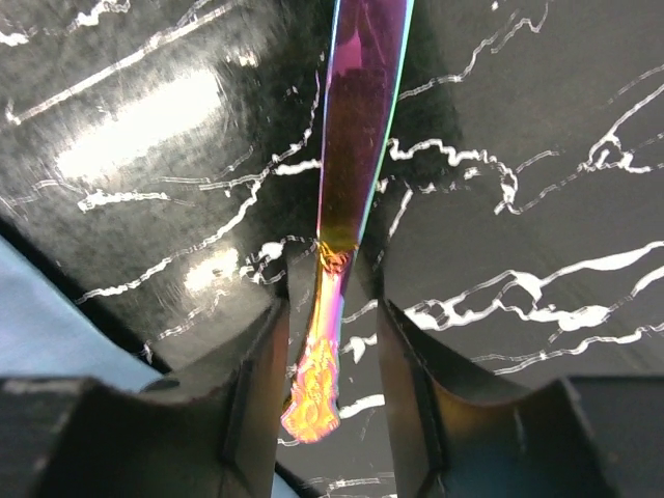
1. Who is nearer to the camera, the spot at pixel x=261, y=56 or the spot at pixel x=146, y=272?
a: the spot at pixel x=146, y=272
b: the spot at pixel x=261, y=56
b
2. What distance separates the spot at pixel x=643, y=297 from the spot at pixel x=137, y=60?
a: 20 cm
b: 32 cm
a
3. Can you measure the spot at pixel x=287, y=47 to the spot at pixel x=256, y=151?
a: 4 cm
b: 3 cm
b
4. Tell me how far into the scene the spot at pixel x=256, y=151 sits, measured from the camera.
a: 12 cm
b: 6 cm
a
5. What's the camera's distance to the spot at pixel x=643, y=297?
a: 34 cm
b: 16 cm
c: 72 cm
b
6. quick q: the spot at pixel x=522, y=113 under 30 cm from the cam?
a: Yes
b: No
a
